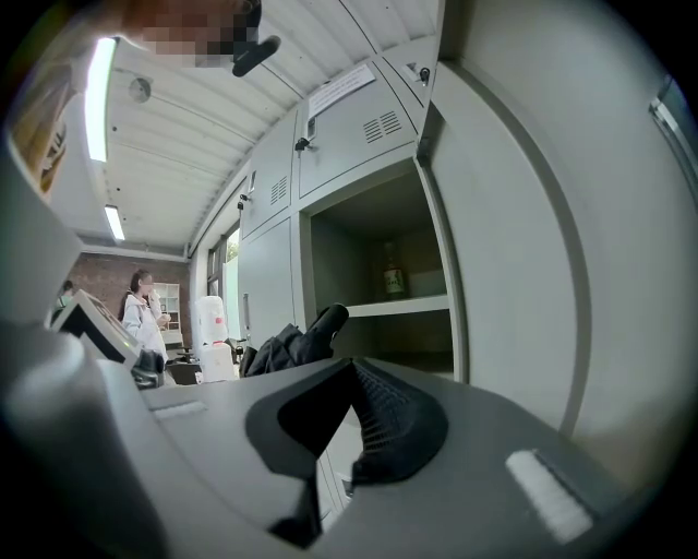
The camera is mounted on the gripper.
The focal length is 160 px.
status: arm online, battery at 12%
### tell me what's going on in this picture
a gripper is in front of a wall of grey lockers with an open compartment holding a bottle, and there's a person in a light top and a water dispenser in the background.

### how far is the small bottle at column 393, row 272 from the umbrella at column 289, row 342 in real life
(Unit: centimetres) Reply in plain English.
It comes to 44 centimetres.

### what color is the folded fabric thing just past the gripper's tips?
it's black.

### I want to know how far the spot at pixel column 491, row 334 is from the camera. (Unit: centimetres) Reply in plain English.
Roughly 13 centimetres.

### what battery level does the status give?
12%

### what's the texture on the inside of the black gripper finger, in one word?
ridged

